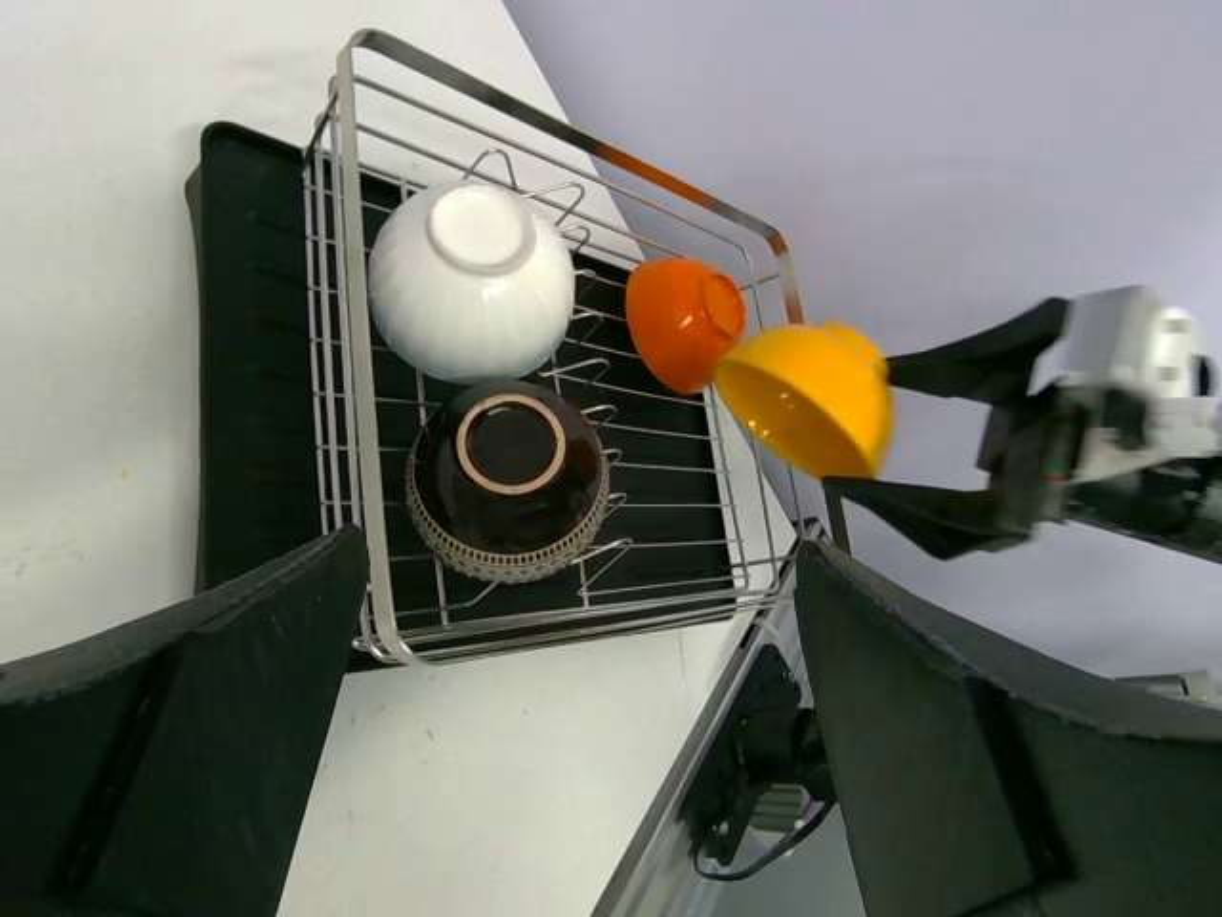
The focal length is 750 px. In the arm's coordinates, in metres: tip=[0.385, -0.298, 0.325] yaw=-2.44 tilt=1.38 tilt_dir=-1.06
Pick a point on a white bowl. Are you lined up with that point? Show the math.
White bowl: at (468, 266)
Spot straight below the gripper: (139, 685)
Error right in the image ≈ 0.062 m
Error up in the image ≈ 0.198 m
Image right, in the arm's axes = (cos(yaw), sin(yaw)) = (cos(-2.44), sin(-2.44)) = (-0.764, -0.645)
Image up, in the arm's axes = (-sin(yaw), cos(yaw)) = (0.645, -0.764)
Move = error right × image right + error up × image up = 0.062 × (-0.764, -0.645) + 0.198 × (0.645, -0.764) = (0.080, -0.191) m
Goal = tip + move = (0.385, -0.298) + (0.080, -0.191) = (0.465, -0.489) m
Distance to move = √(0.080² + (-0.191)²) = 0.207 m
Lined up (within 0.02 m)? 0.207 ≥ 0.02, so no
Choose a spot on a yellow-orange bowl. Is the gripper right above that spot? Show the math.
Yellow-orange bowl: at (804, 386)
Spot straight below the gripper: (139, 685)
Error right in the image ≈ 0.205 m
Error up in the image ≈ 0.149 m
Image right, in the arm's axes = (cos(yaw), sin(yaw)) = (cos(-2.44), sin(-2.44)) = (-0.764, -0.645)
Image up, in the arm's axes = (-sin(yaw), cos(yaw)) = (0.645, -0.764)
Move = error right × image right + error up × image up = 0.205 × (-0.764, -0.645) + 0.149 × (0.645, -0.764) = (-0.061, -0.246) m
Goal = tip + move = (0.385, -0.298) + (-0.061, -0.246) = (0.324, -0.544) m
Distance to move = √((-0.061)² + (-0.246)²) = 0.253 m
Lined up (within 0.02 m)? 0.253 ≥ 0.02, so no
